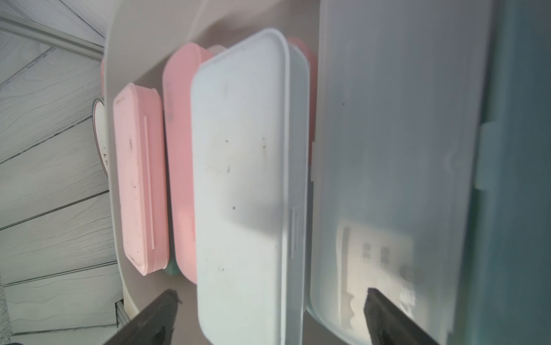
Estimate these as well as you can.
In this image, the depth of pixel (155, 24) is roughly 210 mm.
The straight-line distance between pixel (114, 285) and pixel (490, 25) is 920 mm.
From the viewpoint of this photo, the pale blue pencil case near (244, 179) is 118 mm away.
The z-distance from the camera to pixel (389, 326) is 73 mm.
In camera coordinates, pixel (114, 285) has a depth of 642 mm.
